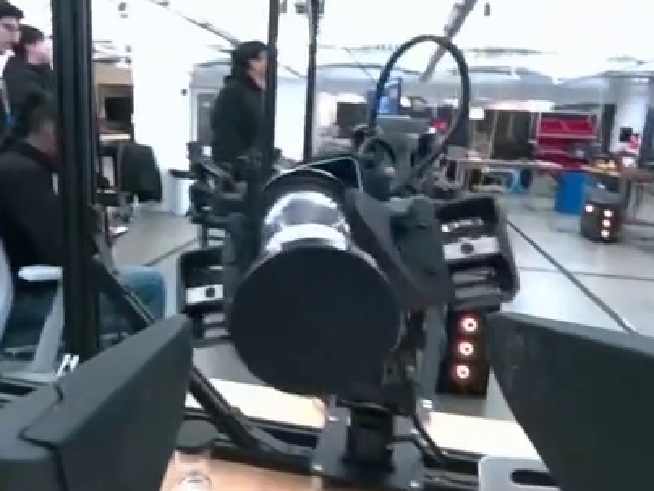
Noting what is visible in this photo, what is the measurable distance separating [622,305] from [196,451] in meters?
4.114

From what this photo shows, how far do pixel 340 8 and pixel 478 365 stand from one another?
3.663 metres

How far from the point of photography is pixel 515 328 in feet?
0.322

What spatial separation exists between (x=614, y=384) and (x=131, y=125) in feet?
17.985

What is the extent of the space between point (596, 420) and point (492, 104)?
19.408 feet

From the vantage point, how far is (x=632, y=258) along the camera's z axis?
5.202m

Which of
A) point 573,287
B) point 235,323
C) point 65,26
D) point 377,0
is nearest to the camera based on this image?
point 235,323

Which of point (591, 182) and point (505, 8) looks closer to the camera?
point (505, 8)

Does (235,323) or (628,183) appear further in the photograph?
(628,183)

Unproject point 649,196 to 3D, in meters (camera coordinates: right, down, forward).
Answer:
(3.508, -0.528, 5.905)

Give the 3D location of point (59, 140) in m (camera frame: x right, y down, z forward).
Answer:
(-0.308, -0.121, 0.586)

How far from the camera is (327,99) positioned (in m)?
4.960

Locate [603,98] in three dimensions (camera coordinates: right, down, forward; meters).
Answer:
(2.794, -1.496, 5.489)

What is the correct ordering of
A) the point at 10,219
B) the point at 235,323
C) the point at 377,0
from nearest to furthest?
the point at 235,323 < the point at 10,219 < the point at 377,0

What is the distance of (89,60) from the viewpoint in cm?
58.9

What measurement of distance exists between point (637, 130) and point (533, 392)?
20.893ft

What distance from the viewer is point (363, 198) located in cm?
22.5

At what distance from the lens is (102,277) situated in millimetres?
615

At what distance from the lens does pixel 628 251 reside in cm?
536.8

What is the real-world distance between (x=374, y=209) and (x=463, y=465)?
1.647 ft

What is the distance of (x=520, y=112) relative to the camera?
18.235 feet

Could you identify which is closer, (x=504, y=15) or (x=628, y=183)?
(x=504, y=15)

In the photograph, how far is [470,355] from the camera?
2553mm
